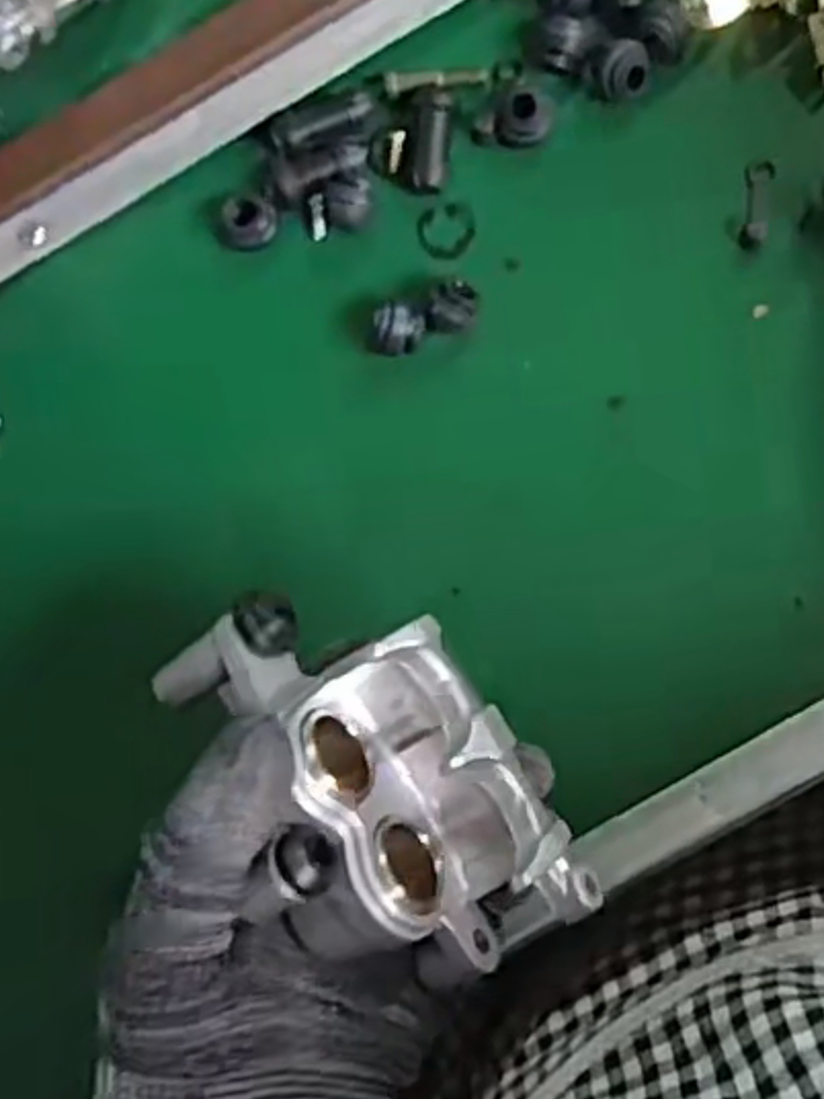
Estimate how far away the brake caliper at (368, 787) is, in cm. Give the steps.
Edges: (260, 598), (491, 973)
True size ≈ 11.1 cm
Size in pixels = √((491 − 260)² + (973 − 598)²) = 440 px
Focal length ≈ 1150 px
Distance = focal length × true size ÷ size in pixels = 1150 × 11.1 ÷ 440 = 29.0 cm
